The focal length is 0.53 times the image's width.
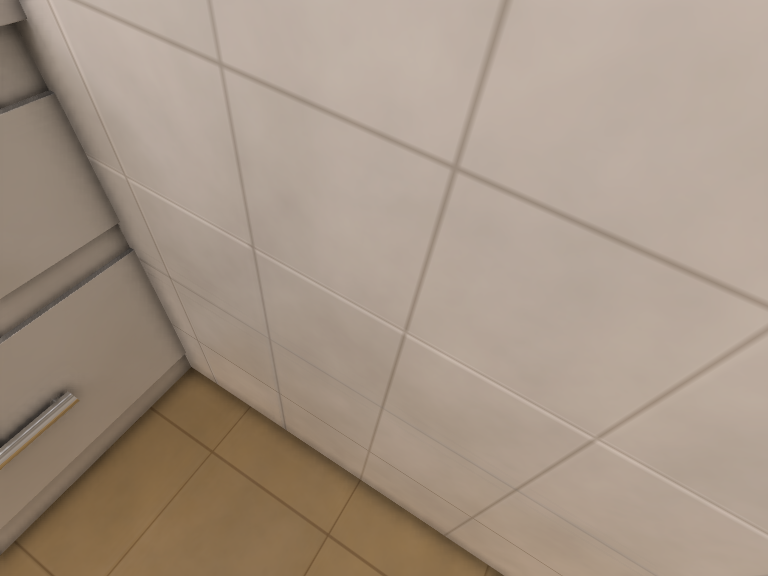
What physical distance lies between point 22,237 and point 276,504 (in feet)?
2.114

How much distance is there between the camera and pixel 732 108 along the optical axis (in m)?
0.182

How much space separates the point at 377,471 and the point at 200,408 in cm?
43.8

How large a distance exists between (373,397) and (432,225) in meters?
0.334

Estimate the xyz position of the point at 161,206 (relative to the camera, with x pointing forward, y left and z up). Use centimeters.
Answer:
(52.6, 27.8, 10.2)

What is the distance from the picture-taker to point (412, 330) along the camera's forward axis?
0.422 metres

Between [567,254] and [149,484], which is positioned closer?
[567,254]

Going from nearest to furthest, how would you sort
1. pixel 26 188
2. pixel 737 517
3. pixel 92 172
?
pixel 737 517
pixel 26 188
pixel 92 172

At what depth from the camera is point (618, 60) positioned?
0.629 ft

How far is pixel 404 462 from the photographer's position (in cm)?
68.8

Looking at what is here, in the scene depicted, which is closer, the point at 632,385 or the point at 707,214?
the point at 707,214

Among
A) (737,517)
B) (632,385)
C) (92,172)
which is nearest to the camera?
(632,385)

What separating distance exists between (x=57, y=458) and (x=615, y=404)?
89.3 centimetres

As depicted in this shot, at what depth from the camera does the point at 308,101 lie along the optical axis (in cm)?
29.8

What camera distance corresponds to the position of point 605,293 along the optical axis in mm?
277

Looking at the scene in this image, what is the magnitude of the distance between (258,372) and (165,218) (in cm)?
33.8

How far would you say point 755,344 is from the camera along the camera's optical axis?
24.8cm

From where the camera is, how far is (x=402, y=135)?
277mm

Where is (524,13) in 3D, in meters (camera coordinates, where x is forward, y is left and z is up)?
(0.198, -0.066, 0.129)

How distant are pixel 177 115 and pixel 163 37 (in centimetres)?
7.0

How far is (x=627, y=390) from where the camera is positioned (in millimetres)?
325

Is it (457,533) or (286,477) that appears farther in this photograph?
(286,477)

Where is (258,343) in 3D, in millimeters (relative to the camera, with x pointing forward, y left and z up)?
(670, 200, -88)
